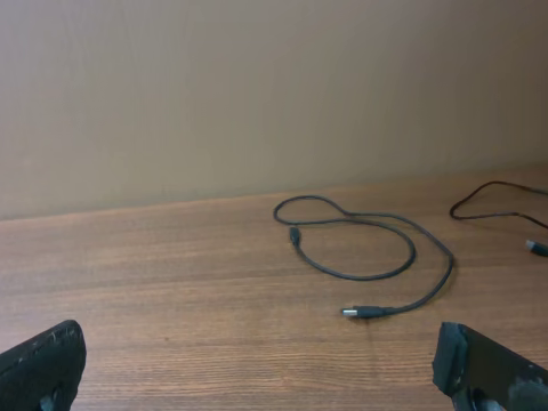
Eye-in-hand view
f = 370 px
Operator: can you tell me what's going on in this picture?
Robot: a wooden-looking surface sits in front of a plain pale wall, with a dark looped cable lying on it. part of another dark cable shows at the right edge. two dark gripper fingers poke in from the bottom corners.
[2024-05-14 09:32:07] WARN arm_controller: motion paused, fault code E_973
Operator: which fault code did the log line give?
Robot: E_973
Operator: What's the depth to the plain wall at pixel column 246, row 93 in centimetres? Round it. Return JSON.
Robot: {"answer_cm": 58}
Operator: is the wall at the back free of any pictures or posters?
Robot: yes, it's bare
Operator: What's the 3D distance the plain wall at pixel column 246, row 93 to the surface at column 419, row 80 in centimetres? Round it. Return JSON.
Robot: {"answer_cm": 27}
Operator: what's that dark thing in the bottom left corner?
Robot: it looks like one of the gripper's fingers.
